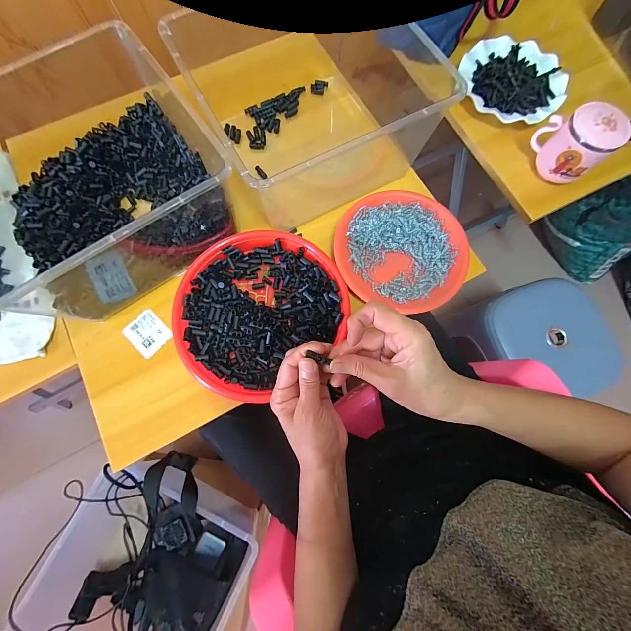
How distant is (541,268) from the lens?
0.97 metres

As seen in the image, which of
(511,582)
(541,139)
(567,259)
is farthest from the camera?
(567,259)

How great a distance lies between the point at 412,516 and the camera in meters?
0.30

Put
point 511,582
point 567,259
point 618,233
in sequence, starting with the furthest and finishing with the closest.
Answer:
point 567,259 > point 618,233 > point 511,582

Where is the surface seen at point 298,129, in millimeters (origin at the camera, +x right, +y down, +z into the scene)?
(-29, -330, 500)

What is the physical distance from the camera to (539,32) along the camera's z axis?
0.58m

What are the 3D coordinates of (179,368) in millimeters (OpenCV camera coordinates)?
(-191, 75, 395)

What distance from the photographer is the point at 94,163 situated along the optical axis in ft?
1.43

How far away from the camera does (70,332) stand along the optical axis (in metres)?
0.41

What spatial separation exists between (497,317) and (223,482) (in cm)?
85.8

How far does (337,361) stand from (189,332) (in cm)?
23.5

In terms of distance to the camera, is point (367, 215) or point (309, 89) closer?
point (367, 215)

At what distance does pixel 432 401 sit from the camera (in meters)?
0.24

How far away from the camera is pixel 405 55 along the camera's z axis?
1.769 feet

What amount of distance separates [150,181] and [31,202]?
6.21 inches

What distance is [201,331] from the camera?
0.40 metres

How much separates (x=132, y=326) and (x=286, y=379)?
10.89 inches

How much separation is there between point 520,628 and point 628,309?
46.30 inches

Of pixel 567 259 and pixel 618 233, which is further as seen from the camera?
pixel 567 259

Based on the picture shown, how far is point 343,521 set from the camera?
288mm

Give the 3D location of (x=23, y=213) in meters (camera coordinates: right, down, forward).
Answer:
(-0.407, -0.142, 0.392)

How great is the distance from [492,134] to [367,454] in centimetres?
56.8

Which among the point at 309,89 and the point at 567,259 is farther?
the point at 567,259
